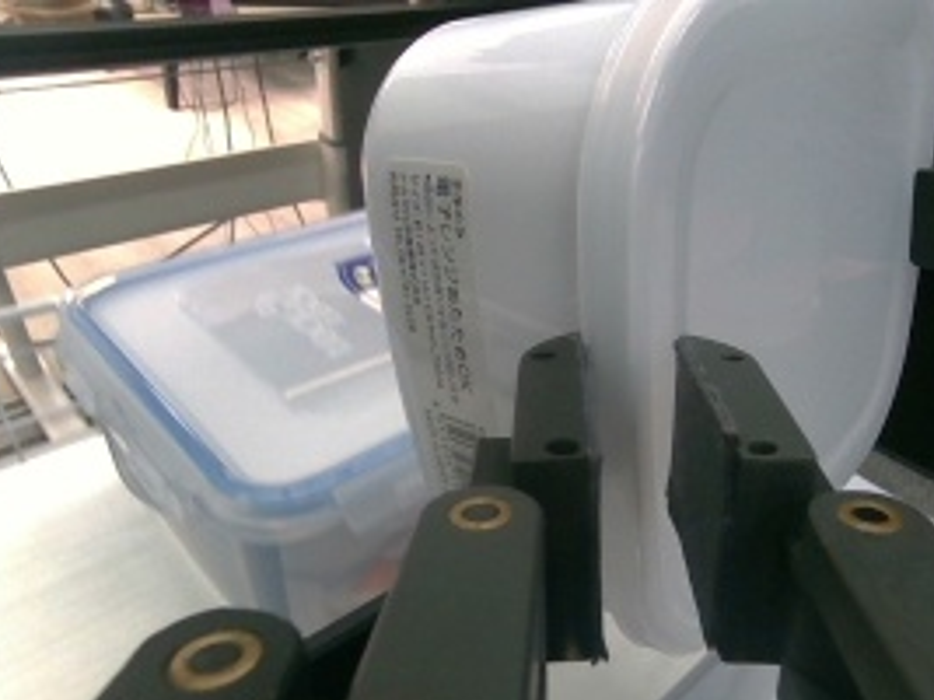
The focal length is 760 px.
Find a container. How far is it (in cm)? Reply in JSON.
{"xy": [645, 159], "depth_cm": 11.0}
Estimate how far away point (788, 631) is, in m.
0.084
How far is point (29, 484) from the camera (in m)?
0.250
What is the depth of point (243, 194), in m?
1.682
